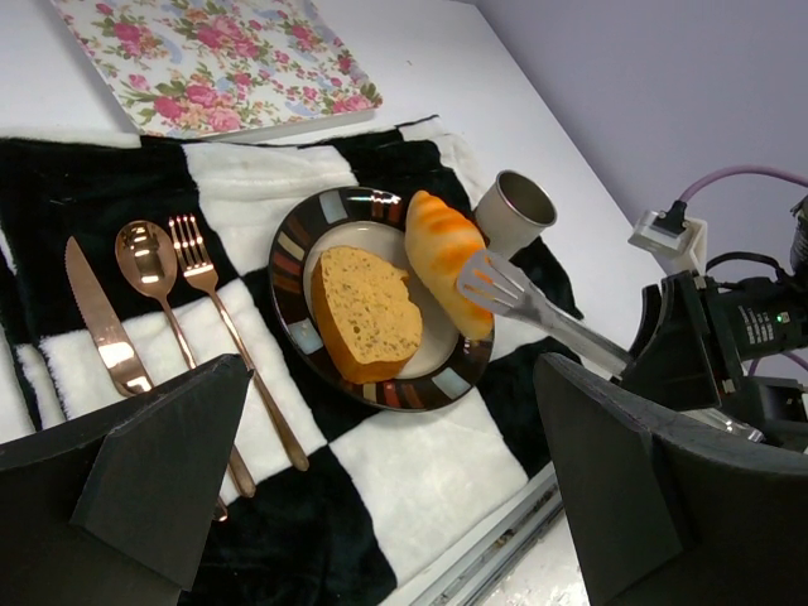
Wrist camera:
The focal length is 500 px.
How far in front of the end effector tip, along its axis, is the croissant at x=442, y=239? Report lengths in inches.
9.2 in
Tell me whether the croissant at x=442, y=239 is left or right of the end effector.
right
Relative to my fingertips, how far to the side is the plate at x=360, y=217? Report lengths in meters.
0.038 m left
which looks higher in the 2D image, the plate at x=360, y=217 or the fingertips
the plate at x=360, y=217
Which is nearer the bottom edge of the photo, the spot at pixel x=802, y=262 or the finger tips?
the finger tips
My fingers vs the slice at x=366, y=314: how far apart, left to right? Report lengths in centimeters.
2.7 cm left
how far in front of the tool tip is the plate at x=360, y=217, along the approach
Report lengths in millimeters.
283 mm
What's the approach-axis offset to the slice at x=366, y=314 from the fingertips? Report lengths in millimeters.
168 mm
